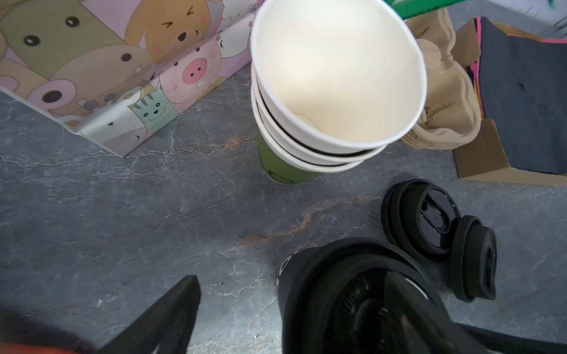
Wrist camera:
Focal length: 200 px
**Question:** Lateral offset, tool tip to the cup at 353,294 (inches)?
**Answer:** 1.2 inches right, approximately.

